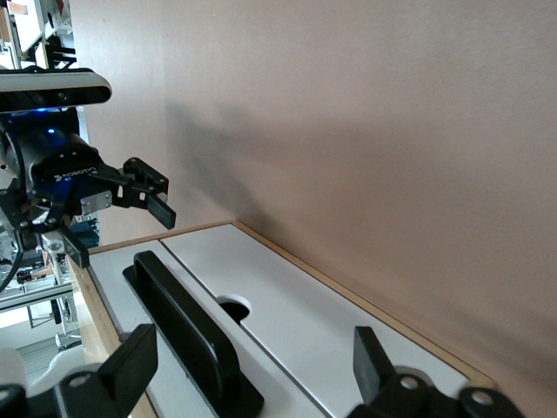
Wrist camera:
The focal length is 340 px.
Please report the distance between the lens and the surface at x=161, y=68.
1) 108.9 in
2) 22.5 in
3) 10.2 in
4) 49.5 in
2
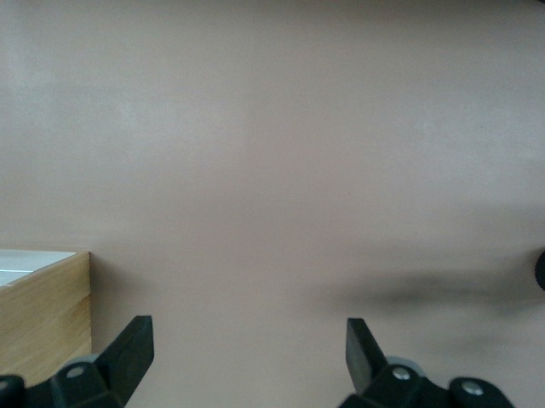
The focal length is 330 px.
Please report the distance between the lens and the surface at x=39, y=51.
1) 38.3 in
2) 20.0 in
2
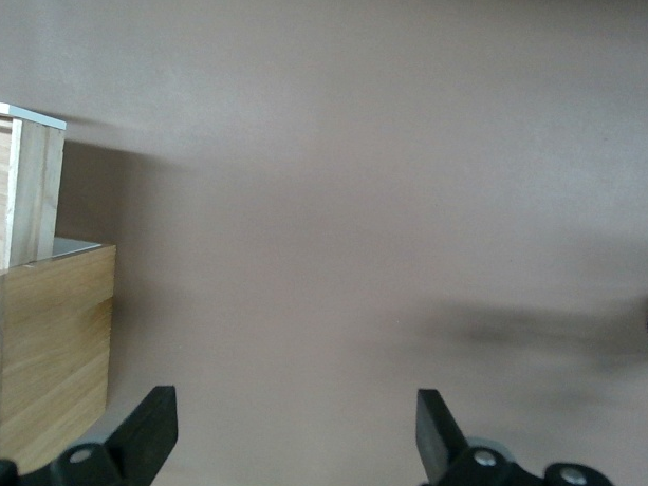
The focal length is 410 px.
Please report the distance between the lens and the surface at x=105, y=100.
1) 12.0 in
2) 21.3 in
2
